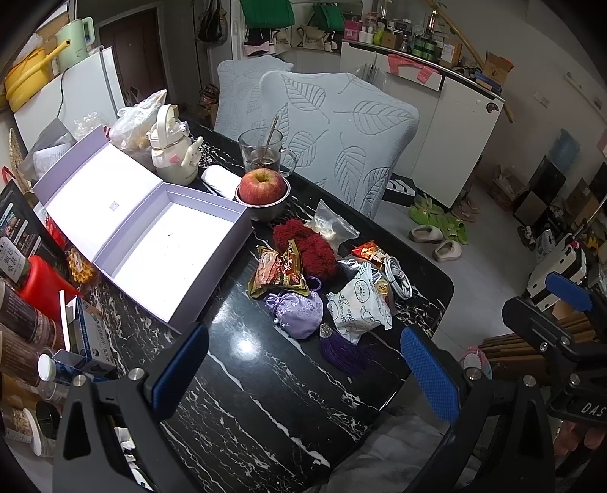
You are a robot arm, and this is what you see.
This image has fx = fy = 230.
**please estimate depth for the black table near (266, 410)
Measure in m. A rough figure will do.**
The depth is 0.25 m.

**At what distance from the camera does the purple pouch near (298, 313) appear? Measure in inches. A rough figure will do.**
Estimated at 11 in.

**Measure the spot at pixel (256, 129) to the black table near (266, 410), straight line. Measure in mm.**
My estimate is 485 mm.

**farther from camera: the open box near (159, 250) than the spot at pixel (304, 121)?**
no

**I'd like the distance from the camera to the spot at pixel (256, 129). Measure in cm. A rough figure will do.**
Its depth is about 42 cm.

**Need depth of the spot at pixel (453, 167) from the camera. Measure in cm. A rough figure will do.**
Somewhere near 125 cm.

